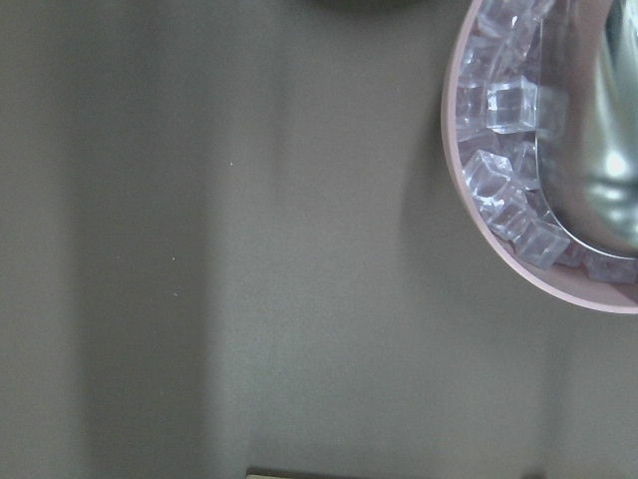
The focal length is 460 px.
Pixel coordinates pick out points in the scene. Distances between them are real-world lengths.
the point at <556, 311> to the point at <589, 284> straight line = 3.6 inches
the point at <541, 70> or the point at <240, 373> farther away = The point at <240, 373>
distance from camera to the point at <589, 284> = 9.6 inches
the point at <249, 464> depth value = 13.5 inches
nearest pick (the point at <489, 60>, the point at <556, 311>) = The point at <489, 60>
